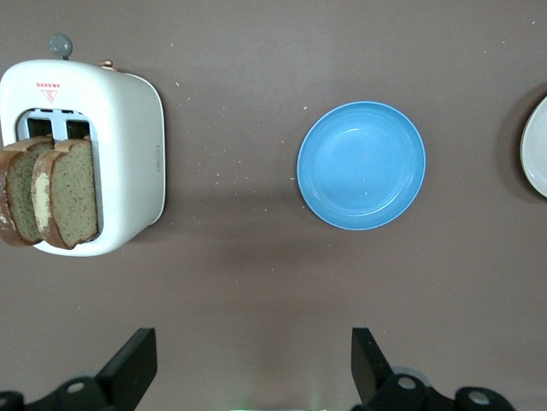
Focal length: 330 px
Along the approach axis only, how far from the fingertips to the blue plate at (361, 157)? Roughly is fine. Write numbers in words.
=> Three hundred sixty-eight millimetres
Along the approach axis only, how far from the fingertips to the white toaster? Roughly is fine. Write numbers in words.
=> One hundred ninety-five millimetres
Along the approach axis only, how far from the fingertips to the bread slice at (18, 156)? Roughly is fine. Write numbers in words.
=> One hundred fifty-eight millimetres
Need to align with the blue plate: what's my horizontal and vertical correction? Roughly is fine. Write numbers in words.
=> Right: one hundred forty-four millimetres, then up: one hundred eleven millimetres
